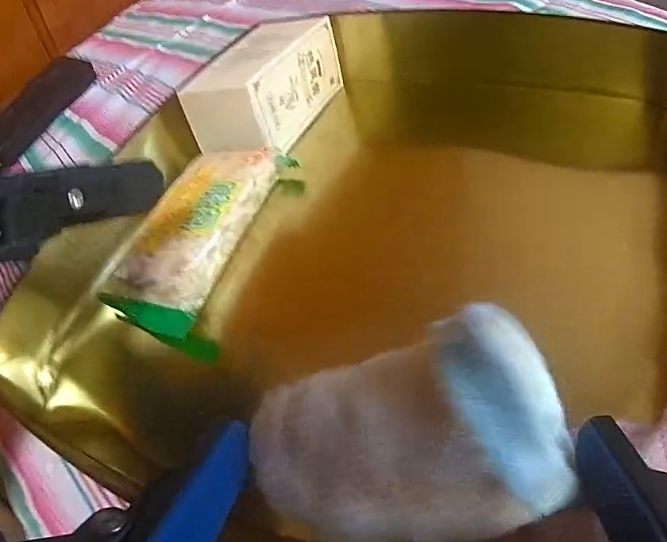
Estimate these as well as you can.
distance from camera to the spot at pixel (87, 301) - 22.1 cm
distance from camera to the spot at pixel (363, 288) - 20.0 cm
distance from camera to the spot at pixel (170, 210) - 21.9 cm
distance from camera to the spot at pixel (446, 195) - 22.3 cm
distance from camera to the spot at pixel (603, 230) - 18.9 cm
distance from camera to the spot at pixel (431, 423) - 10.3 cm
